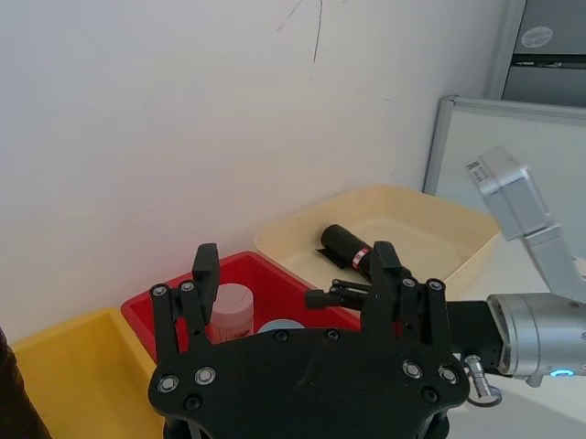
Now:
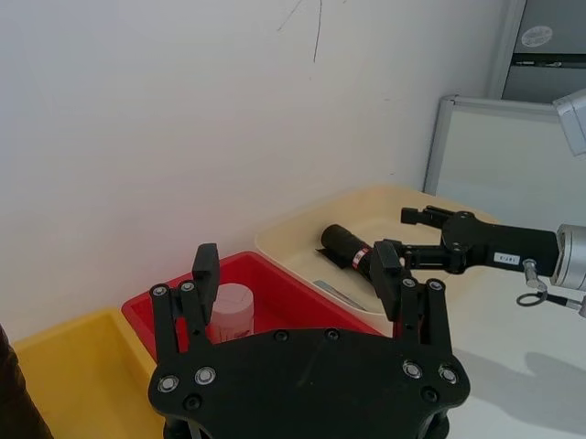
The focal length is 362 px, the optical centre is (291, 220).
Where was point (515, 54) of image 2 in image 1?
[515, 54]
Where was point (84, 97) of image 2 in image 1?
[83, 96]
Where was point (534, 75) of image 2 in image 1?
[534, 75]
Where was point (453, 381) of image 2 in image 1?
on the gripper
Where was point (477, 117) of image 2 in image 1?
[477, 117]
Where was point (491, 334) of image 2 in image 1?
hidden
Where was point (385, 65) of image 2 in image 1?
[386, 65]
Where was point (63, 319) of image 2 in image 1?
[62, 319]
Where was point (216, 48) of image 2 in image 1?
[216, 48]
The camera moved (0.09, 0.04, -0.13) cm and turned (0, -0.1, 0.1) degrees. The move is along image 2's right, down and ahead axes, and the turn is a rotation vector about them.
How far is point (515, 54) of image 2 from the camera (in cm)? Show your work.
In image 1: (515, 54)
Lens distortion: small
Corrected for the turn = (515, 54) rotated by (0, 0.1, -0.1) degrees = (516, 53)
Disparity in x = 516 - 515 = 1 px, too small to triangulate
Estimated depth ≈ 94.3 cm
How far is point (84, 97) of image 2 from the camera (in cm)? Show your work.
In image 1: (83, 96)
Lens distortion: small
Corrected for the turn = (83, 96) rotated by (0, 0.1, -0.1) degrees = (84, 96)
Disparity in y = 96 - 97 = -1 px, too small to triangulate
Estimated depth ≈ 36.6 cm
